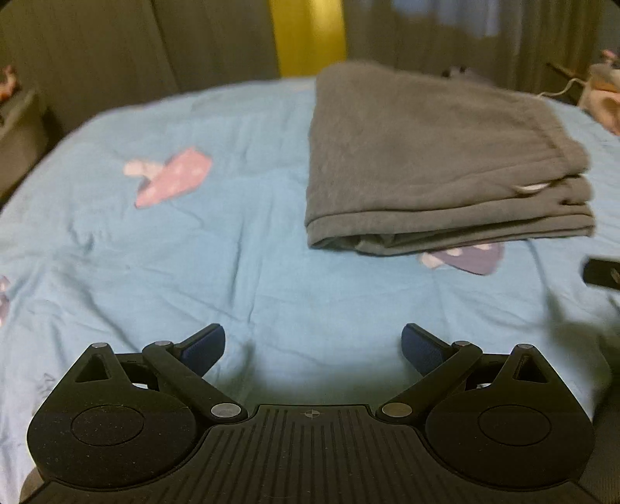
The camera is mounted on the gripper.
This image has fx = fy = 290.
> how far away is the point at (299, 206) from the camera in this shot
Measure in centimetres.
27.3
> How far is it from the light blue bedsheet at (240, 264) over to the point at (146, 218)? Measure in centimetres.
14.3
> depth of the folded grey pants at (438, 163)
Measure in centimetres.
25.0
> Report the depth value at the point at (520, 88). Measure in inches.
39.6
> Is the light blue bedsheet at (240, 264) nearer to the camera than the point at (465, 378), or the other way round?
point at (465, 378)
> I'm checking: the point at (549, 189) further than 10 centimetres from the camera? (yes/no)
yes
